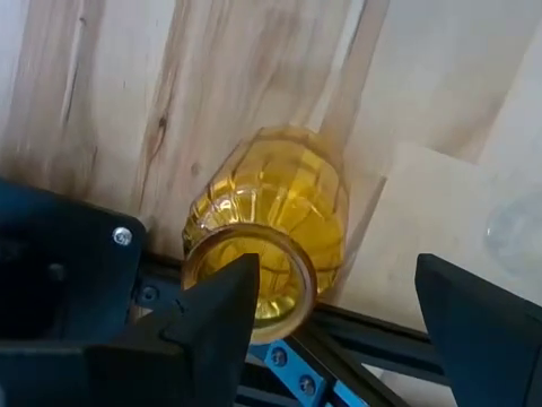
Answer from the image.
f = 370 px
Query: i need the depth for point x=480, y=218
Roughly is fine. Say it as you would aloud.
Result: twenty centimetres
Query: Quick one: point x=524, y=379 or point x=127, y=178, which is farther out from the camera?
Result: point x=127, y=178
Query: I'd like the distance from the camera to point x=445, y=226. Roughly is fine. Say it as you would aloud.
Result: twenty centimetres
Query: Estimate the distance that separates point x=445, y=226 and point x=524, y=379. Roughly is fine. Say it as you would aloud.
Result: sixteen centimetres
Query: Is the separation between point x=308, y=129 and the camera under 41 centimetres?
Result: yes
Query: What's the 3D distance point x=61, y=289 to point x=308, y=129? Roughly is fine. Say it as you would aloud.
Result: fifteen centimetres
